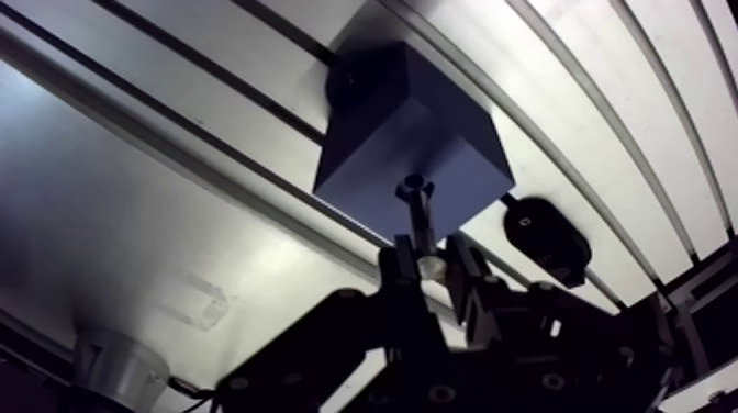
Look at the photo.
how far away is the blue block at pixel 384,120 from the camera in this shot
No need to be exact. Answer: Approx. 18 cm.
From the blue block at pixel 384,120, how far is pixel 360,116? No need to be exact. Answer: Approx. 3 cm.
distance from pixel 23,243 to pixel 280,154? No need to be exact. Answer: Approx. 34 cm.
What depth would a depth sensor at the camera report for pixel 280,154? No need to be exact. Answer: Approx. 29 cm.
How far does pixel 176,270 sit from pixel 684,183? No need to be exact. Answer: Approx. 46 cm.
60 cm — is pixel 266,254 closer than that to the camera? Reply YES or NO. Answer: YES.
